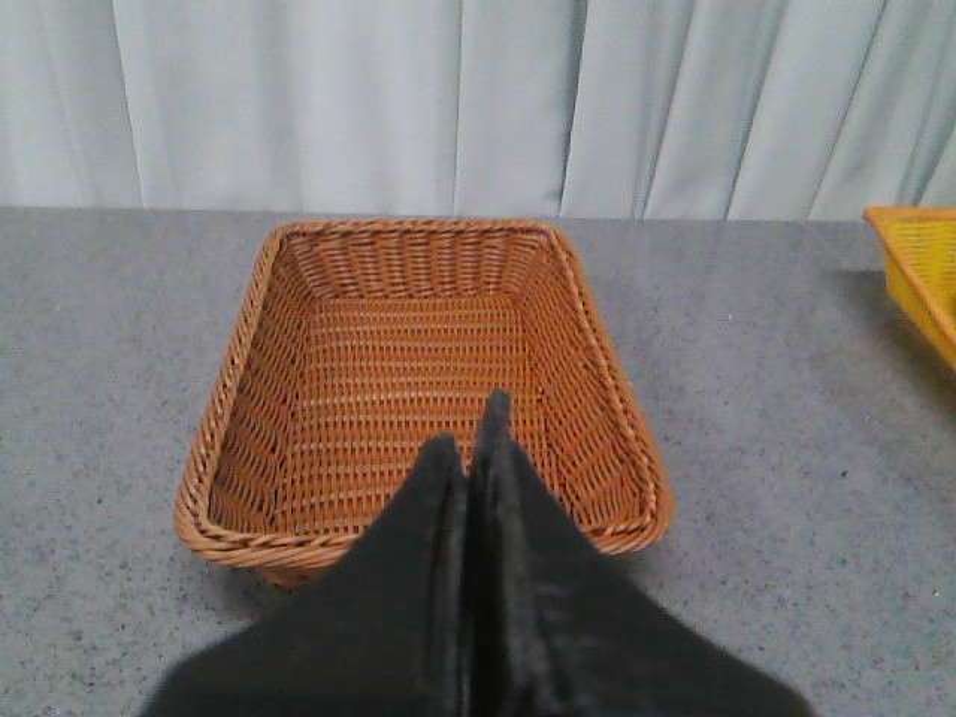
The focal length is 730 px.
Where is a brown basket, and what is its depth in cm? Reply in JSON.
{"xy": [380, 327], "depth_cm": 58.4}
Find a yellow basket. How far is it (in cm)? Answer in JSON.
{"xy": [917, 238], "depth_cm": 66.0}
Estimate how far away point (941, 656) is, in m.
0.381
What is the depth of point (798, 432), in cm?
52.3
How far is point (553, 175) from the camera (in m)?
0.771
